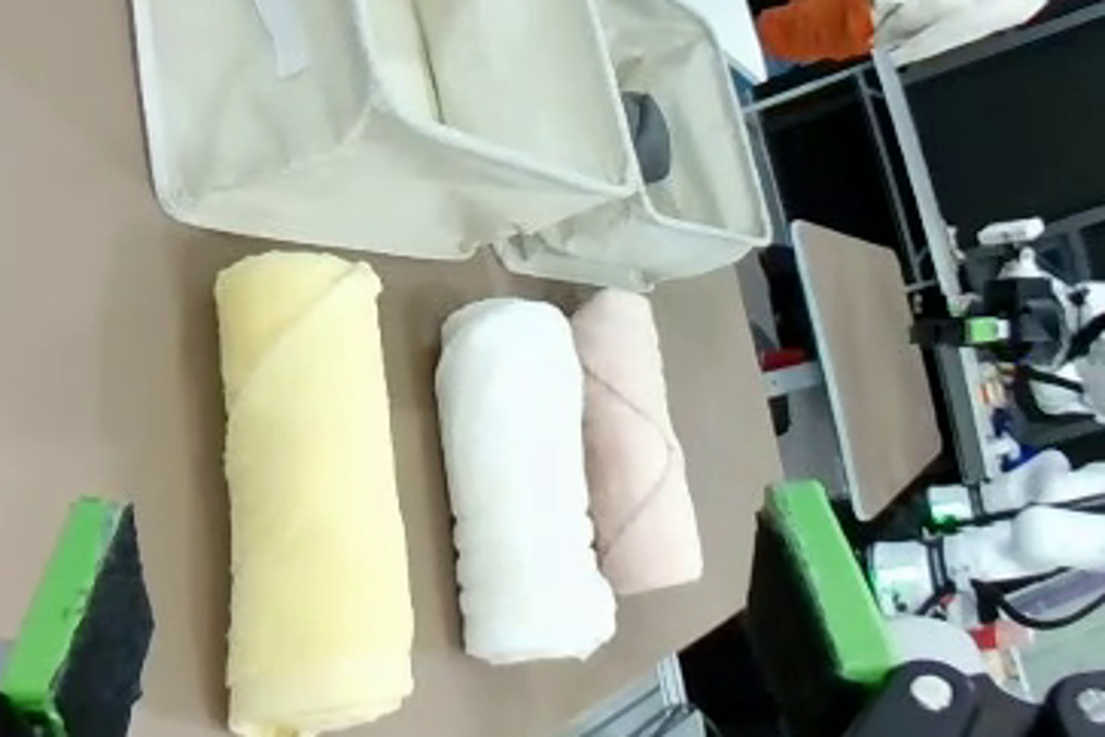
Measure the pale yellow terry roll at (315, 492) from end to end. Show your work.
Physical size ≈ 20.9 cm
Endpoints: (309, 253), (322, 730)
Apparent size = √((322 - 309)² + (730 - 253)²) = 477 px
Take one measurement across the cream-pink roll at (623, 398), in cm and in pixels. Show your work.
Physical size ≈ 21.3 cm
Endpoints: (606, 291), (655, 588)
Apparent size = √((655 - 606)² + (588 - 291)²) = 301 px
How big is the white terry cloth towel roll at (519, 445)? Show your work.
Physical size ≈ 20.4 cm
Endpoints: (503, 298), (543, 658)
Apparent size = √((543 - 503)² + (658 - 298)²) = 362 px
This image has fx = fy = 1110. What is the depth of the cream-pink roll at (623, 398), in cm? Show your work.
Depth = focal length · physical size / apparent size = 1110 · 21.3 / 301 = 78.5 cm
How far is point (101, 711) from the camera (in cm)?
11.2
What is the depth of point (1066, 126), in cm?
368.9
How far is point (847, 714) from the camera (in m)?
0.102
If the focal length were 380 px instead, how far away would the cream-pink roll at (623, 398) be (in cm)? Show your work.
Depth = focal length · physical size / apparent size = 380 · 21.3 / 301 = 26.9 cm
